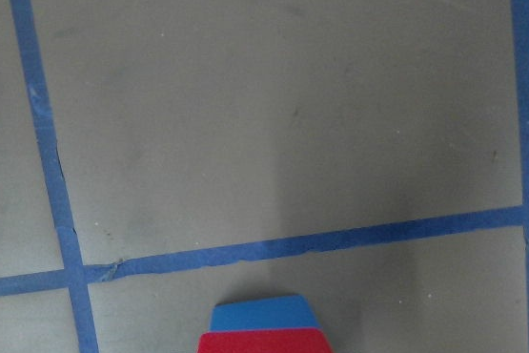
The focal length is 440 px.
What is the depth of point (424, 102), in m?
0.217
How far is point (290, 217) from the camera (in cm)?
22.5
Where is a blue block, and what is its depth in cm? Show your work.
Location: (285, 312)
Opposite edges: (212, 315), (312, 311)
Size in pixels = sqrt((312 - 212)**2 + (315 - 311)**2) = 100 px
Actual size ~ 4.9 cm
Depth = focal length * actual size / size in pixels = 440 * 4.9 / 100 = 21.6 cm
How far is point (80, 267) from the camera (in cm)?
22.9
